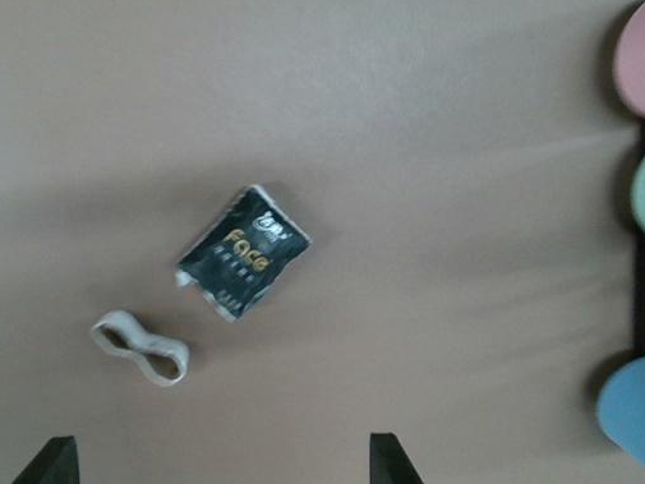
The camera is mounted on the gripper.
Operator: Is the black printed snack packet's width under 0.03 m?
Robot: no
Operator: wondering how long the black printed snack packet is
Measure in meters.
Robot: about 0.077 m
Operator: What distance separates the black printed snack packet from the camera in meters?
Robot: about 0.327 m
